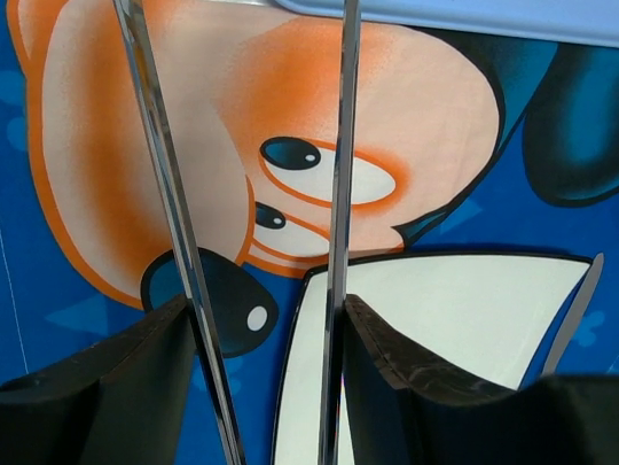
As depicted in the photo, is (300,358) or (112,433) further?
(300,358)

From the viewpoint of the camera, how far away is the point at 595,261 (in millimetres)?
361

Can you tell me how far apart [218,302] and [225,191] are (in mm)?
69

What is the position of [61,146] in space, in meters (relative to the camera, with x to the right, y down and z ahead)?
(-0.116, -0.040, 0.205)

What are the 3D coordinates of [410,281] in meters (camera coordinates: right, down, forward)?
(0.065, 0.032, 0.293)

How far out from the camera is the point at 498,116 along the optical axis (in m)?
0.276

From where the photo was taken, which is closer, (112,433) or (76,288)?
(112,433)

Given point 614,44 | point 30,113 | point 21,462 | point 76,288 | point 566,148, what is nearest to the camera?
point 21,462

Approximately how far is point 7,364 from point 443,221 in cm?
27.5

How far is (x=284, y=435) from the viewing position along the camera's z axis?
319 mm

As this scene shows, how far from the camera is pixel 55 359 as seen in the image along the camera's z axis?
248 mm

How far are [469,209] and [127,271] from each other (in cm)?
21.5

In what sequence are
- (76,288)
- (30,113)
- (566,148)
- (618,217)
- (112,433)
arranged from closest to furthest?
(112,433), (30,113), (76,288), (566,148), (618,217)

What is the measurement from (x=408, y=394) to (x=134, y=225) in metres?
0.198

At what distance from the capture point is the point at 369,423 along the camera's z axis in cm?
9.2

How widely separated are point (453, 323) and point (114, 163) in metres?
0.247

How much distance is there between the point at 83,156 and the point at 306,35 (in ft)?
0.401

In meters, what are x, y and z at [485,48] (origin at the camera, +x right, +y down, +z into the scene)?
(0.095, -0.100, 0.254)

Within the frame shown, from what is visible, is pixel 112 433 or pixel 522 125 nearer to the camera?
pixel 112 433

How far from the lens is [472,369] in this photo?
35.8 cm

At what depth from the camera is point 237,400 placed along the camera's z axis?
304mm

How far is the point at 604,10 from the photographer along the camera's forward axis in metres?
0.270

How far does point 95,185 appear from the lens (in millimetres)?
217
